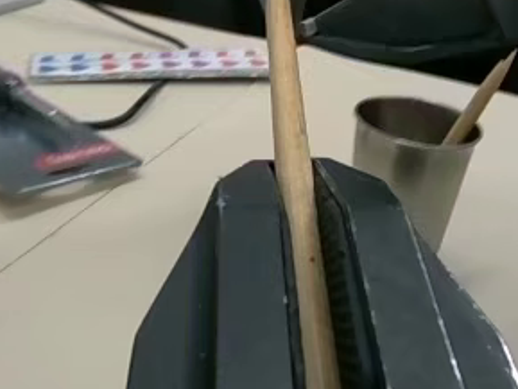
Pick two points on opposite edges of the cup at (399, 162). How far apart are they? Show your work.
True size ≈ 6.1 cm
Opposite edges: (353, 146), (461, 185)
Size in the image = √((461 - 353)² + (185 - 146)²) = 115 px
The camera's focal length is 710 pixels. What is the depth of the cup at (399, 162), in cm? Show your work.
Distance = focal length × true size / size in the image = 710 × 6.1 / 115 = 37.7 cm
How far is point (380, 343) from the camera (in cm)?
6.2
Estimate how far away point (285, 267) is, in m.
0.070
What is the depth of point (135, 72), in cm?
61.8
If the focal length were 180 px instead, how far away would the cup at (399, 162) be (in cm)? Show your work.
Distance = focal length × true size / size in the image = 180 × 6.1 / 115 = 9.5 cm
